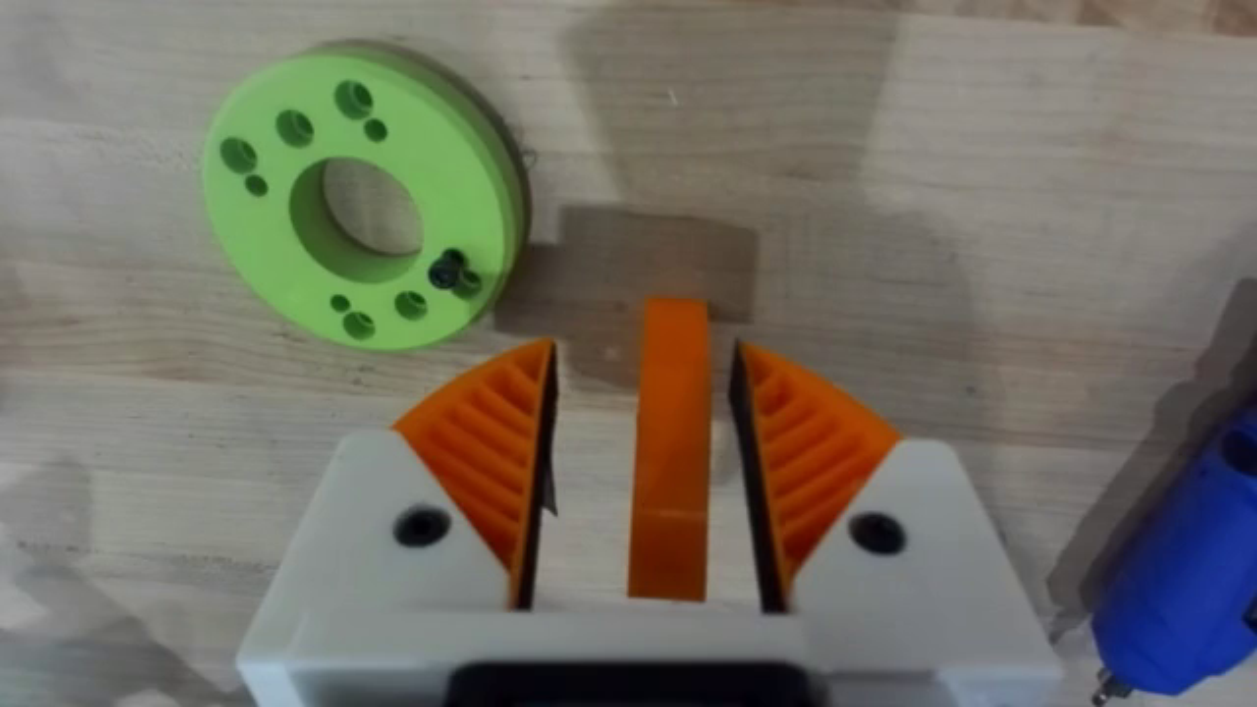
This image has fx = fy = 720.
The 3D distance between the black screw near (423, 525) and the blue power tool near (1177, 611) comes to 0.27 m.
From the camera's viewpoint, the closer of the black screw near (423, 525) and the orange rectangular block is the black screw.
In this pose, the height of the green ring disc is 0.02 m.
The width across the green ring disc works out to 0.09 m.
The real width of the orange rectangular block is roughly 0.02 m.
